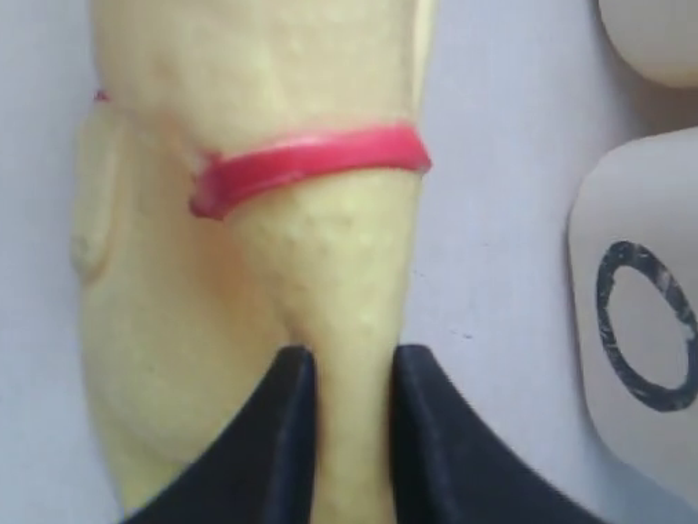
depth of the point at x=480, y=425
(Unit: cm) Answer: 9.0 cm
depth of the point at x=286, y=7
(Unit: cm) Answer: 10.5 cm
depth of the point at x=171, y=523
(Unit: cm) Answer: 7.0 cm
